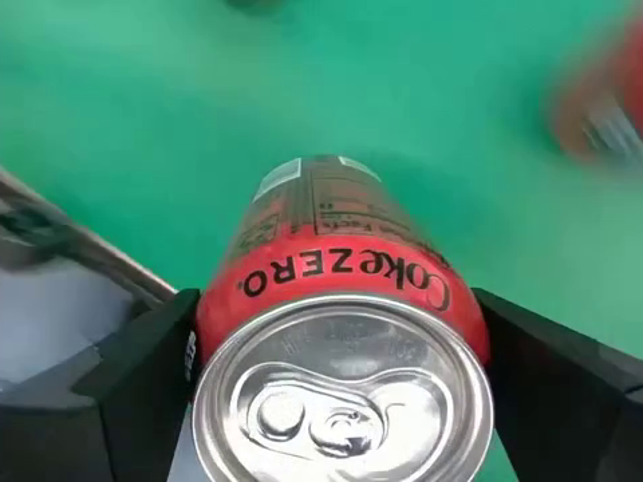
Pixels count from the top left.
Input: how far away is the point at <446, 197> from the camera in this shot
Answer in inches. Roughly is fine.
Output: 9 in
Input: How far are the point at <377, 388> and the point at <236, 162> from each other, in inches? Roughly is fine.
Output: 8 in
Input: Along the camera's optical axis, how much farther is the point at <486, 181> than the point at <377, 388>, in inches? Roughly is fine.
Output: 6 in
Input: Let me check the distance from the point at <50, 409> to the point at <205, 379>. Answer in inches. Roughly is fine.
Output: 1 in
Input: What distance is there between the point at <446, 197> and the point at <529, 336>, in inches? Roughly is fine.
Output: 6 in
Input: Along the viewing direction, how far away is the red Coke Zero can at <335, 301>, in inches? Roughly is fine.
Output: 3 in
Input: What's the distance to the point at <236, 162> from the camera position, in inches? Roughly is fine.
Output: 10 in
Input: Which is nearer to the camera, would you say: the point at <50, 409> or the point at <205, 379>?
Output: the point at <50, 409>
